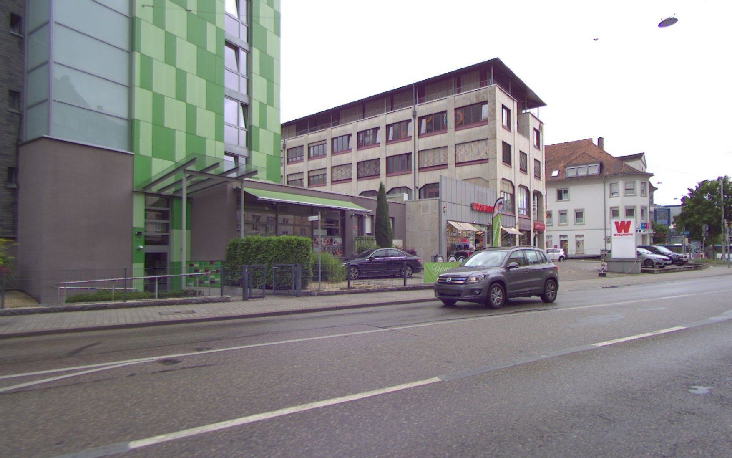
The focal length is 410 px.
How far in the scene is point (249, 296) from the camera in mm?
12936

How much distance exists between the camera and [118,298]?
41.0 ft

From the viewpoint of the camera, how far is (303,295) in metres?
13.0

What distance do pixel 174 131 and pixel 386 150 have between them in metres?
24.9

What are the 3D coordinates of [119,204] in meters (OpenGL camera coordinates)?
(-9.34, 0.87, -15.48)

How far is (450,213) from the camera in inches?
1068

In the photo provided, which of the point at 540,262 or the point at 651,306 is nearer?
the point at 651,306

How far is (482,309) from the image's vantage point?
32.2 feet

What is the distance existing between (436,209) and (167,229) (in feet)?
51.4

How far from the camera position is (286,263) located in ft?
47.1

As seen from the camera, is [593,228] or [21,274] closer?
[21,274]

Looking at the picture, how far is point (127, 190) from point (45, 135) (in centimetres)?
302

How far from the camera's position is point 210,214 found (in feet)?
57.0

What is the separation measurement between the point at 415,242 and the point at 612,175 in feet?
140

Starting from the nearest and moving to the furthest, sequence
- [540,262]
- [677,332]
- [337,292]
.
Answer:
1. [677,332]
2. [540,262]
3. [337,292]

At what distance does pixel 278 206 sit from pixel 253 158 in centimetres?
342

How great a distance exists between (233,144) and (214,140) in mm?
1308

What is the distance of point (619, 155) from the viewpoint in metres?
62.0

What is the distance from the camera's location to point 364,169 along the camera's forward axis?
41.9 metres

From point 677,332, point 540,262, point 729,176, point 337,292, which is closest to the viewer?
point 677,332

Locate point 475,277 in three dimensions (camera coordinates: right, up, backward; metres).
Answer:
(2.90, -1.22, -10.88)

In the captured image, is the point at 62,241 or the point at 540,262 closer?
the point at 540,262

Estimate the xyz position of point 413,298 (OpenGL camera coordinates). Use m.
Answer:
(1.44, -2.06, -12.57)
